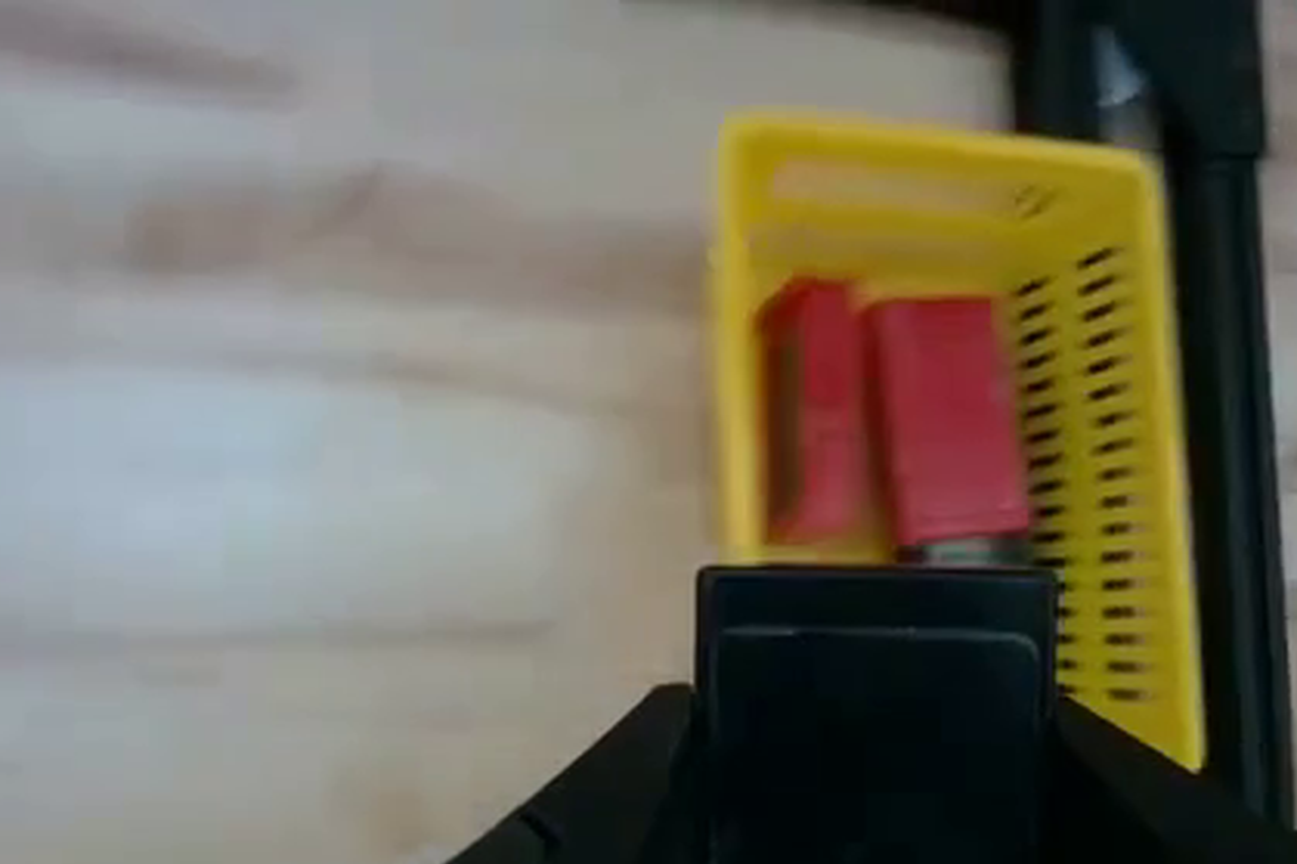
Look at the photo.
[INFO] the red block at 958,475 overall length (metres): 0.060
